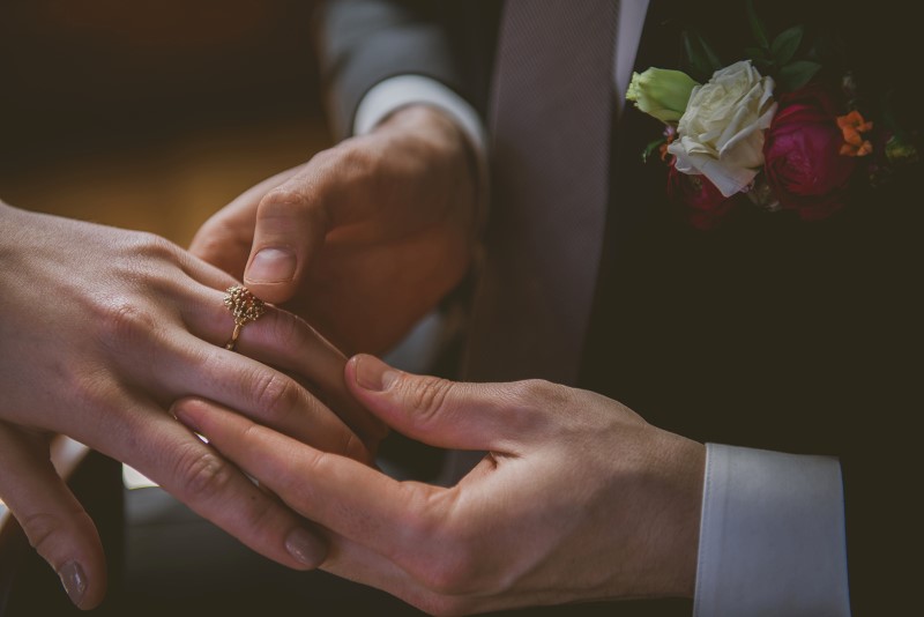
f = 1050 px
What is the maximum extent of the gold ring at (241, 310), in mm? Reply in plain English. Taking its longest dimension, the gold ring at (241, 310) measures about 25 mm.
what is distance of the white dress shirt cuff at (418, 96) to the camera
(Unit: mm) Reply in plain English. Looking through the camera, the white dress shirt cuff at (418, 96) is about 556 mm away.
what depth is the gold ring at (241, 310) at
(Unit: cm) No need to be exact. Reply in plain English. Seen from the camera, the gold ring at (241, 310) lies at a depth of 40 cm.
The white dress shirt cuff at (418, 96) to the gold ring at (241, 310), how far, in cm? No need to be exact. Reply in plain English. Going straight from the white dress shirt cuff at (418, 96) to the gold ring at (241, 310) covers 20 cm.
